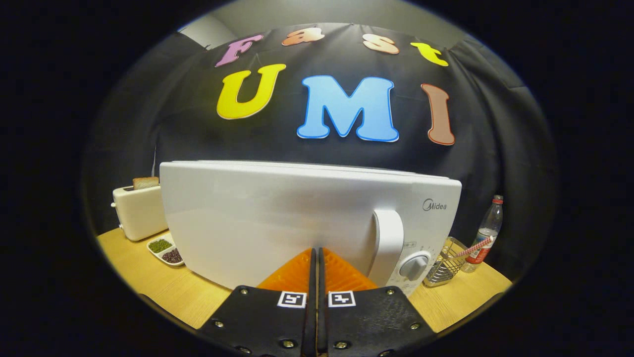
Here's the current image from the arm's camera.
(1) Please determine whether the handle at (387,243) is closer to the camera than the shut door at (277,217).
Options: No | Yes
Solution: Yes
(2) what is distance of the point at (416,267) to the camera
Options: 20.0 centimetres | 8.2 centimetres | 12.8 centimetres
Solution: 12.8 centimetres
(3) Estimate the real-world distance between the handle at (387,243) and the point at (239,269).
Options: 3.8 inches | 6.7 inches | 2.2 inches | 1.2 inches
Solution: 6.7 inches
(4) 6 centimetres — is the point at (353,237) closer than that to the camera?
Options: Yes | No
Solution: No
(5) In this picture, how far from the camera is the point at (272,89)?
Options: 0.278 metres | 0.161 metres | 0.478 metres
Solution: 0.478 metres
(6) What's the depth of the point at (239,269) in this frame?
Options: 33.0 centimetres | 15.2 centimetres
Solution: 15.2 centimetres
